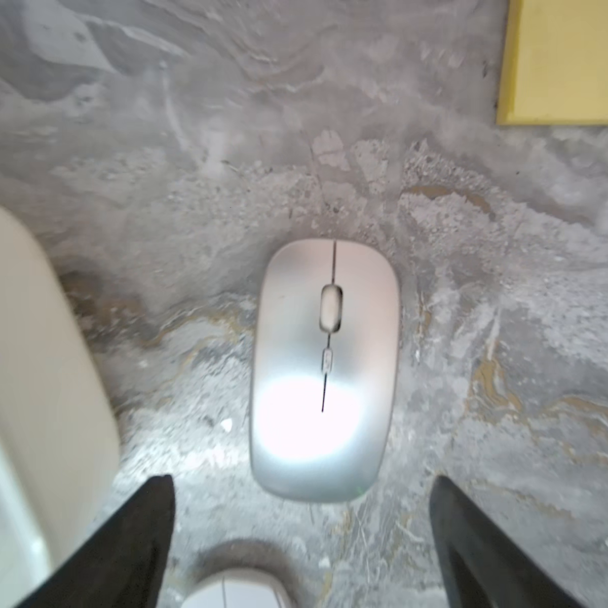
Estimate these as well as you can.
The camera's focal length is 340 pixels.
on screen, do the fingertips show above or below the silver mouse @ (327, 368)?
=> below
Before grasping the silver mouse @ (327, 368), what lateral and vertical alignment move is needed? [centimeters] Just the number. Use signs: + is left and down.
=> [-0.9, -0.4]
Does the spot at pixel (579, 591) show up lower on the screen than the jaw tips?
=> yes
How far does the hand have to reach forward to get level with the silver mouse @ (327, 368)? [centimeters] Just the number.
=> 4.8
